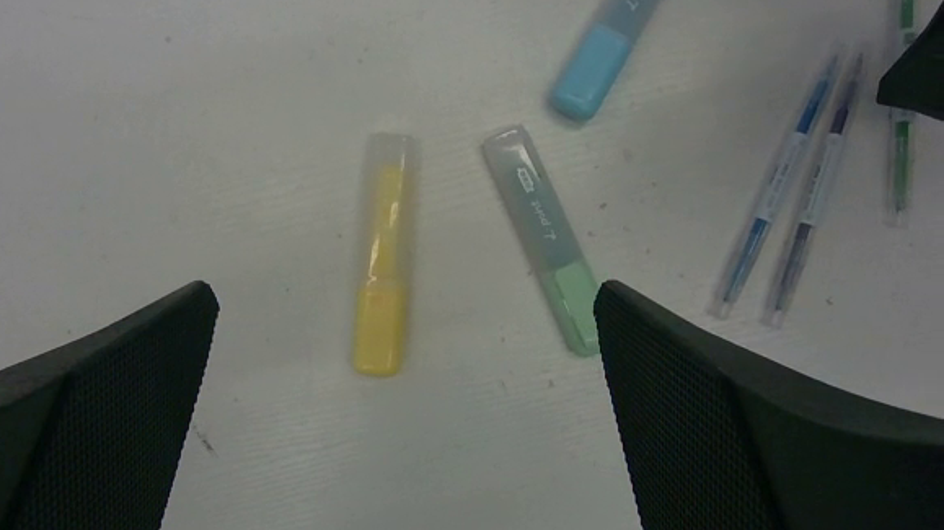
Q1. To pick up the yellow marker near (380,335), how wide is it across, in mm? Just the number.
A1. 22

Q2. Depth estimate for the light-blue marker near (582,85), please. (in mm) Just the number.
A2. 307

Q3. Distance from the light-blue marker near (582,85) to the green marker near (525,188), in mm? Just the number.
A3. 57

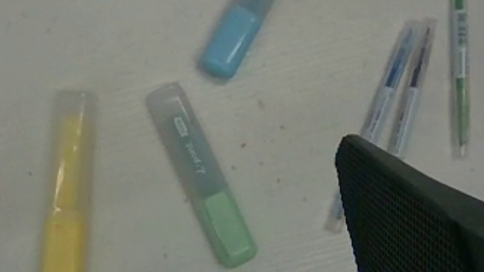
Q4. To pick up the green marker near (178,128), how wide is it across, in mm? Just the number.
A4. 23

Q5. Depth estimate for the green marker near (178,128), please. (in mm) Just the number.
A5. 358

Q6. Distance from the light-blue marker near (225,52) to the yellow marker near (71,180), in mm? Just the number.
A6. 122

